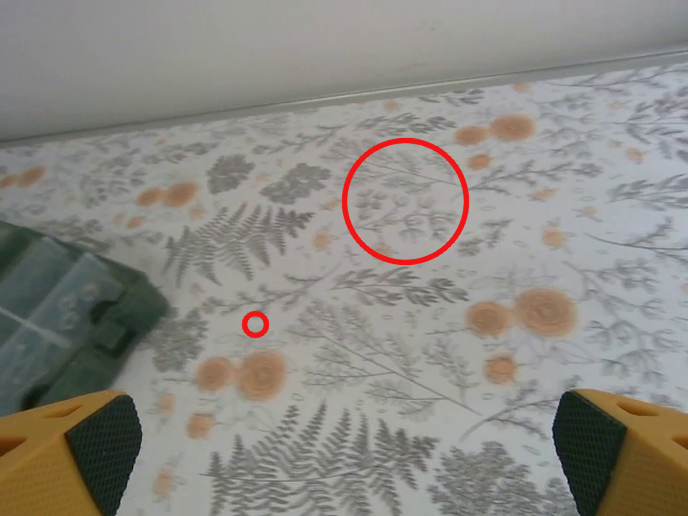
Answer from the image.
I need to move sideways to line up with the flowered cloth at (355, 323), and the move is 7 mm right.
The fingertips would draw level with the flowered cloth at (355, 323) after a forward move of 208 mm.
